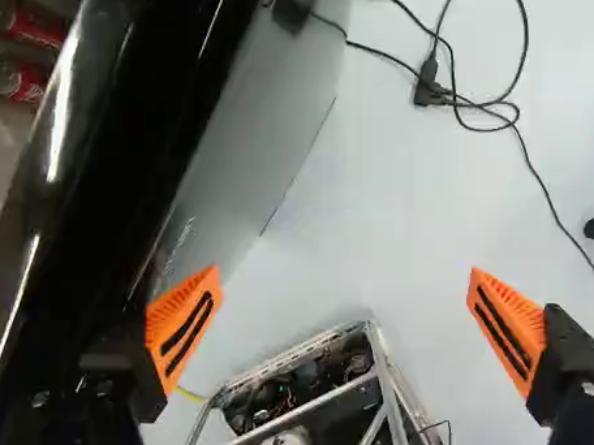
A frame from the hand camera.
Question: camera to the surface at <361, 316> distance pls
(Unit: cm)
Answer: ~97.7 cm

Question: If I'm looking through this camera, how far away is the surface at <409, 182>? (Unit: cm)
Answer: ~87.5 cm

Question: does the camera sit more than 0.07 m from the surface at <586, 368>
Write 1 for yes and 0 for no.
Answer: 1

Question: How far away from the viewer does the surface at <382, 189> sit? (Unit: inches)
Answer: ~34.9 in

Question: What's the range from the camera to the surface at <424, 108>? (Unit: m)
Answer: ~0.826 m

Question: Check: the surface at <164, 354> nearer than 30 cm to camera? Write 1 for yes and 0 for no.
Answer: 1

